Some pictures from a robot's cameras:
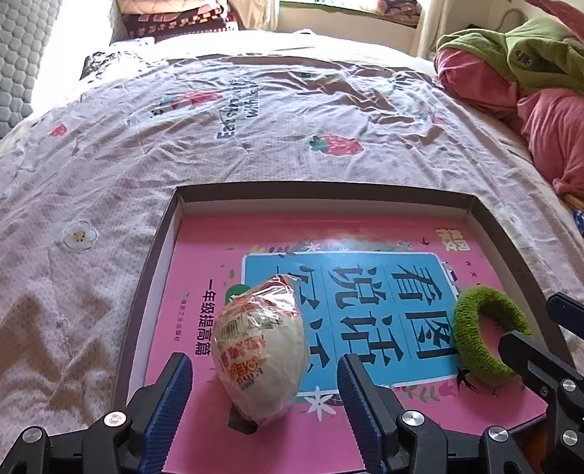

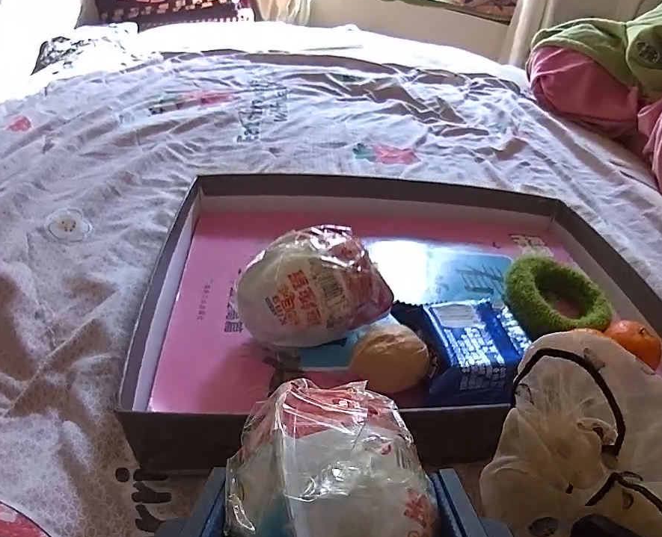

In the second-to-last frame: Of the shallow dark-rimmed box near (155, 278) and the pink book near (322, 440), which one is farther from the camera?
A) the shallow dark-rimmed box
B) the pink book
A) the shallow dark-rimmed box
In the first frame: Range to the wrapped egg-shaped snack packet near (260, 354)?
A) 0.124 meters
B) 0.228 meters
A) 0.124 meters
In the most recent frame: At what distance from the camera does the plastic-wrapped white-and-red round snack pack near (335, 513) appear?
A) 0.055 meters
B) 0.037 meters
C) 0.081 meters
C) 0.081 meters
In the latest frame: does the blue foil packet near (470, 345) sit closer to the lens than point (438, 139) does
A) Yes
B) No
A) Yes
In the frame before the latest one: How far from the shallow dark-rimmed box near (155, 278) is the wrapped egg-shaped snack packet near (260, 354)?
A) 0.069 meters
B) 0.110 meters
B) 0.110 meters
